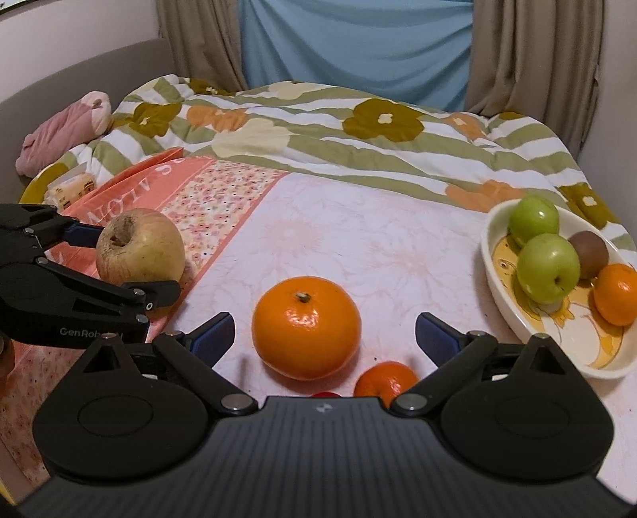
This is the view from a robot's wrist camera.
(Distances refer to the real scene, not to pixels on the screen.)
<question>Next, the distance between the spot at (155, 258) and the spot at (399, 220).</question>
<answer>21.0 centimeters</answer>
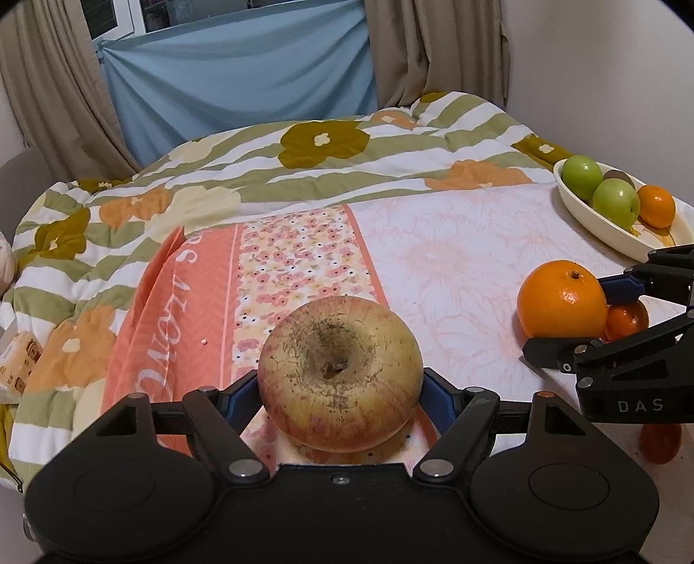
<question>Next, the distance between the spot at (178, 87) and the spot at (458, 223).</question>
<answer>139.0 centimeters</answer>
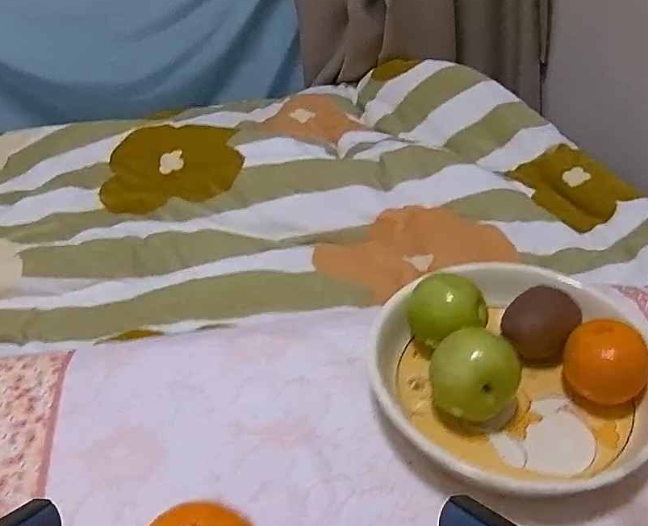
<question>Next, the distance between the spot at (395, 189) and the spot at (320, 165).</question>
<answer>12.2 centimeters</answer>
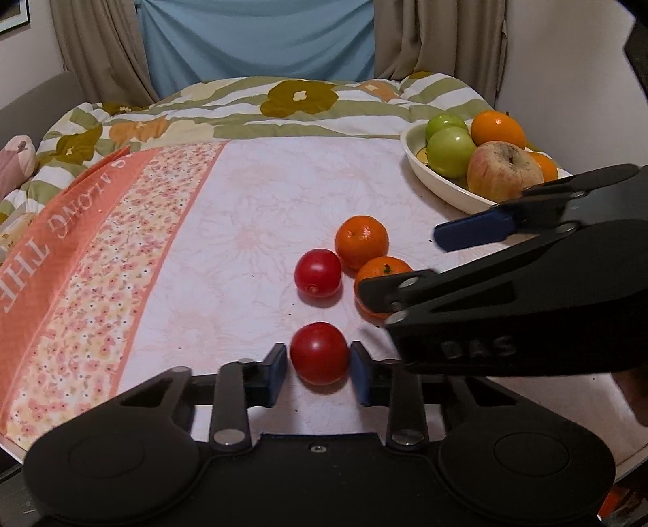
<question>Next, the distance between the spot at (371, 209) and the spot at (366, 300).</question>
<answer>13.4 centimeters</answer>
